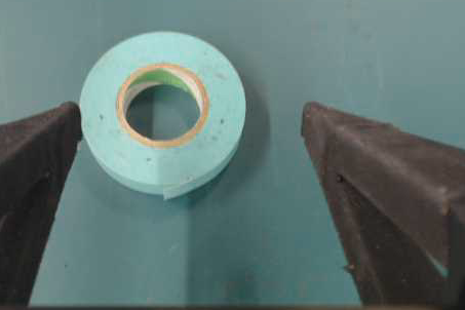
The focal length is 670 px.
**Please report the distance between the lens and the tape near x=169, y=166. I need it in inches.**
8.1 in

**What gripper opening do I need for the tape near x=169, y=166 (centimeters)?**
5.3 cm

